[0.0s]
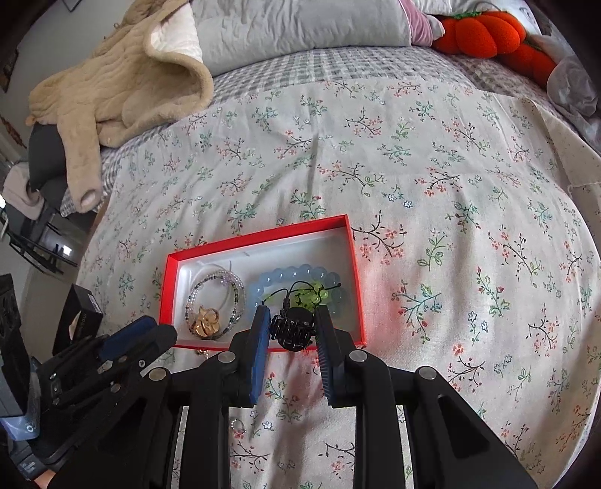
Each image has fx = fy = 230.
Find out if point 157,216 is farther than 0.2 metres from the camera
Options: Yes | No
Yes
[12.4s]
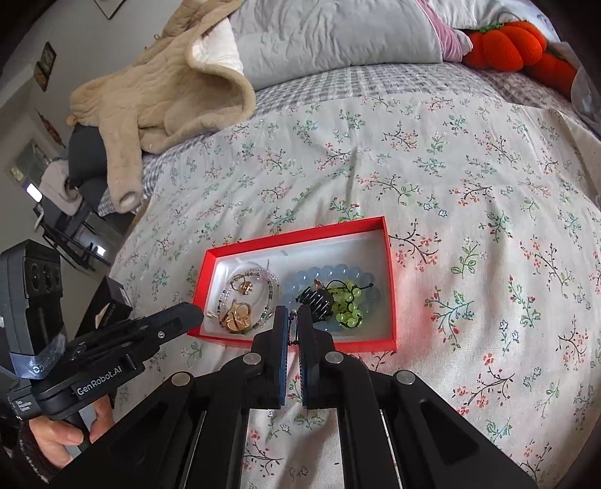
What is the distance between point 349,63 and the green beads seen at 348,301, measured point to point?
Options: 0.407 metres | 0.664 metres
0.664 metres
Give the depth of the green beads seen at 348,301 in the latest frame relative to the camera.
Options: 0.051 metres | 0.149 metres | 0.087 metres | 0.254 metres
0.149 metres
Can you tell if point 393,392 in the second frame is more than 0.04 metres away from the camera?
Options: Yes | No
Yes
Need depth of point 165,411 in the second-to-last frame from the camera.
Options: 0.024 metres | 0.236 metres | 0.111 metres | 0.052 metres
0.052 metres
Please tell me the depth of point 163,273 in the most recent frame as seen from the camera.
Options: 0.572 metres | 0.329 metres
0.329 metres
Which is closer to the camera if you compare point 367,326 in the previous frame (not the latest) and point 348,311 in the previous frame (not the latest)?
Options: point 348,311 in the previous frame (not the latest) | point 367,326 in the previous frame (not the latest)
point 348,311 in the previous frame (not the latest)
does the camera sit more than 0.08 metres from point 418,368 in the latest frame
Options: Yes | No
Yes
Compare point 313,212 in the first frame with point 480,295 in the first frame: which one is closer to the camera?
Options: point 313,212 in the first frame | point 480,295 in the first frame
point 480,295 in the first frame
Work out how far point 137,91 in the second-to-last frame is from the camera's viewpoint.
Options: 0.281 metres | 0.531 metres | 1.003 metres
0.531 metres
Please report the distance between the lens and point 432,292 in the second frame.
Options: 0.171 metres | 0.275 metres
0.171 metres
